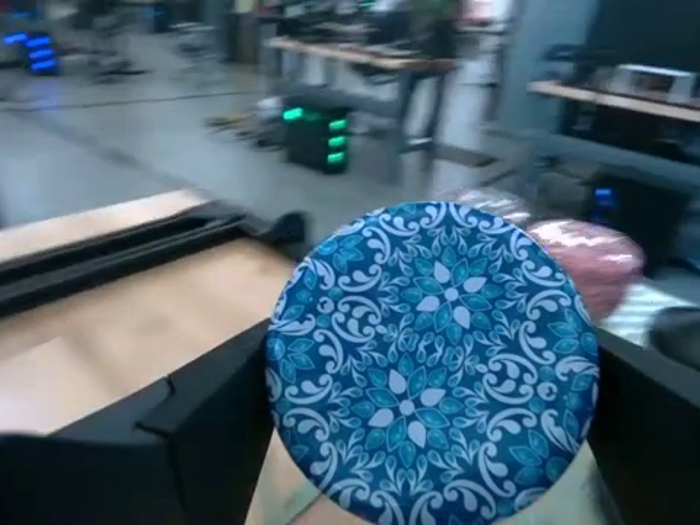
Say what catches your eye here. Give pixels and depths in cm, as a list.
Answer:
- blue patterned disc [433,343]: 8.6 cm

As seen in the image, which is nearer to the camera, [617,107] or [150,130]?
[617,107]

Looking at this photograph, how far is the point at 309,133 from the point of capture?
3.434m

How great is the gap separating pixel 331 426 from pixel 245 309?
1.345 ft

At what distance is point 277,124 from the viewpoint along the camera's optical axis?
12.911 feet

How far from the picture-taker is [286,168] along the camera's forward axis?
3.441 metres

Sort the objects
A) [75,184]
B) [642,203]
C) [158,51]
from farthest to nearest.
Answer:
[158,51] > [75,184] > [642,203]

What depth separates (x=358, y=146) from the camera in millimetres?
3814

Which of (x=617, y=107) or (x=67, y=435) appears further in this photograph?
(x=617, y=107)

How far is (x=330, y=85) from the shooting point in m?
4.036

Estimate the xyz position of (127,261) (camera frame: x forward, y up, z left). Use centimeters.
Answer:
(52.1, 0.1, 23.6)

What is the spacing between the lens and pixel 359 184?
329.0cm

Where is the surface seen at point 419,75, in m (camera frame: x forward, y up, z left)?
(3.131, 1.258, -0.469)

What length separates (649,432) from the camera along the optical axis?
72mm

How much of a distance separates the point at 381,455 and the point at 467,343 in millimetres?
25

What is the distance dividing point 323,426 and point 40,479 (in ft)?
0.161

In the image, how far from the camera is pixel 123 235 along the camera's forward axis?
22.26 inches
